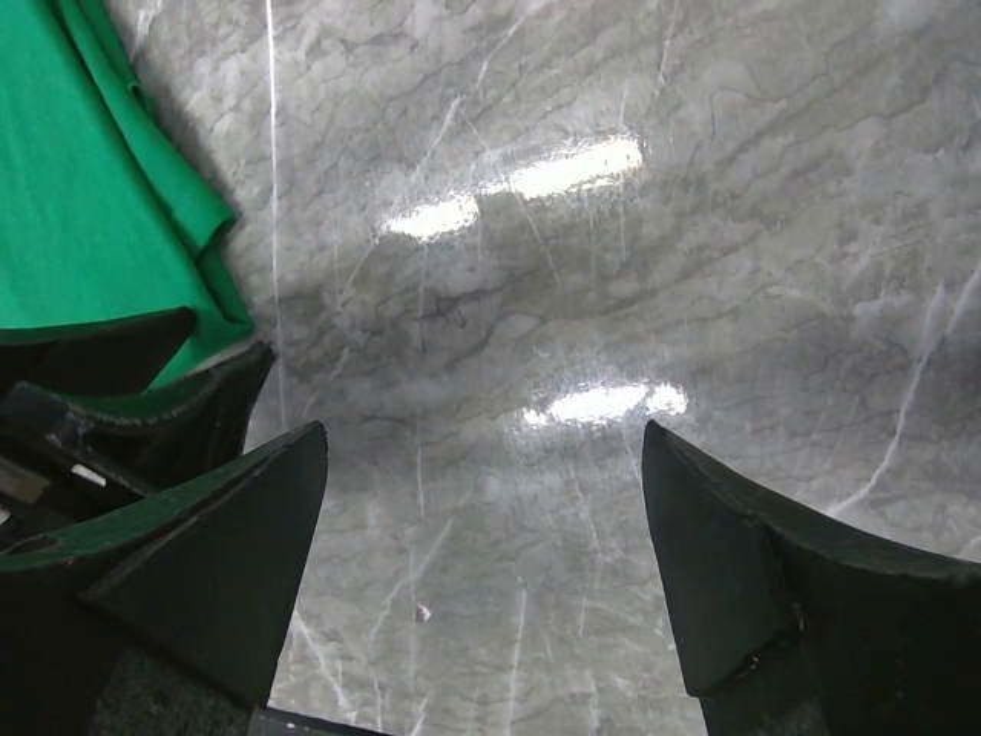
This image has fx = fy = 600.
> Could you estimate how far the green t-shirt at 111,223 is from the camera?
0.265 metres
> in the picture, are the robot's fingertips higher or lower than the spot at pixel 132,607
higher
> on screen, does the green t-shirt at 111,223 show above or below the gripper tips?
above
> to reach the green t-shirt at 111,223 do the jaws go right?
no
